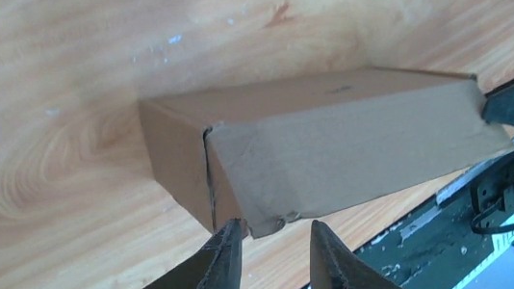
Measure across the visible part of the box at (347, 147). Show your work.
True span ≈ 20.3 cm
Edges: (154, 175), (499, 125)
Span in pixels = √((499 - 154)² + (175 - 125)²) = 349 px
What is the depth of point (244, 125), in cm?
17.5
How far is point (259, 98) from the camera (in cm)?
22.4
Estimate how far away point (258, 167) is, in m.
0.168
